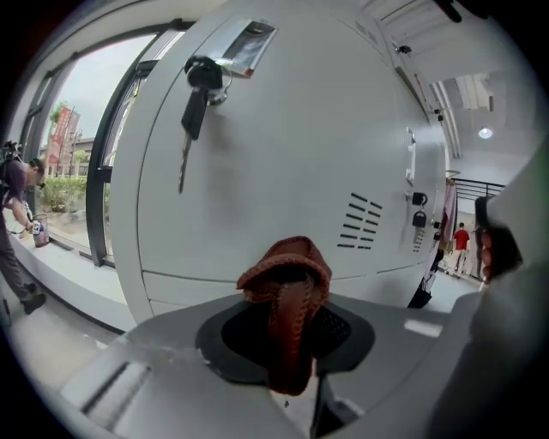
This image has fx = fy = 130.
In this image, the depth of the grey locker door at (291, 146) is roughly 9.0 centimetres.
The distance between the lens and the surface at (306, 141) is 9.3 centimetres.
Of the pair the surface at (167, 143) and the surface at (339, 219), the one farther out is the surface at (339, 219).
Looking through the camera, the surface at (227, 242) is about 9.1 centimetres away.
The vector from the surface at (306, 141) to the surface at (211, 247) has a length of 11.1 centimetres.
The distance from the surface at (227, 245) to the grey locker door at (291, 146) is 8.9 centimetres.
The Euclidean distance from the surface at (287, 214) to the surface at (227, 242) measures 5.0 centimetres.
Measured from the camera, the surface at (211, 247) is 8.8 centimetres away.
